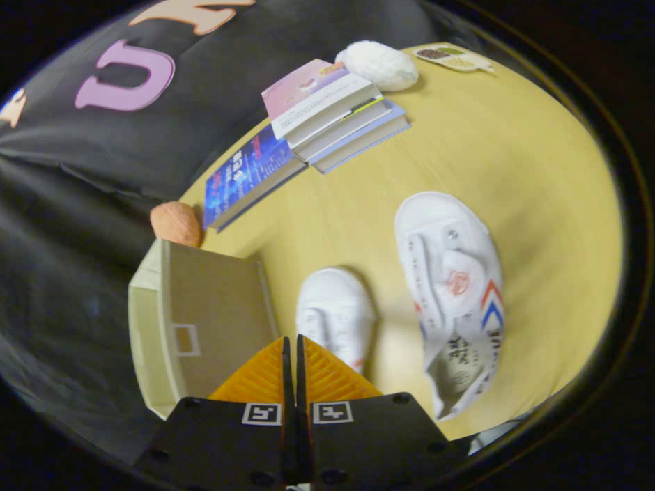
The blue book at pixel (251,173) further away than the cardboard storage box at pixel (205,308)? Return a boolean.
True
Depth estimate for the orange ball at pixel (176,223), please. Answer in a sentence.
From where the picture was taken, the orange ball at pixel (176,223) is about 45.4 centimetres away.
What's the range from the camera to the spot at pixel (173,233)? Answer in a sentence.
The camera sees the spot at pixel (173,233) at a depth of 45.2 centimetres.
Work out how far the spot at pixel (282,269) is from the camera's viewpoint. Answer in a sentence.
The spot at pixel (282,269) lies at roughly 34.1 centimetres from the camera.
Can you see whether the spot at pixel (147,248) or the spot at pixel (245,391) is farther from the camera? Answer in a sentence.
Between the spot at pixel (147,248) and the spot at pixel (245,391), the greater distance from the camera belongs to the spot at pixel (147,248).
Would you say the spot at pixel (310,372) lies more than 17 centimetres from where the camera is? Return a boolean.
False
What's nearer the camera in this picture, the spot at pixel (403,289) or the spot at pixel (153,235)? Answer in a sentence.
Comparing the spot at pixel (403,289) with the spot at pixel (153,235), the nearer to the camera is the spot at pixel (403,289).
